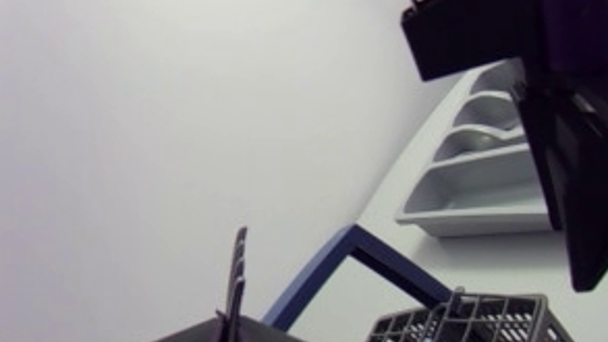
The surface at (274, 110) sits 868 mm from the camera.
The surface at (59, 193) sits 688 mm from the camera.
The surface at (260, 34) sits 889 mm from the camera.
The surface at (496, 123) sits 626 mm from the camera.
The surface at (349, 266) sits 738 mm from the camera.
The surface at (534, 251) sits 410 mm from the camera.
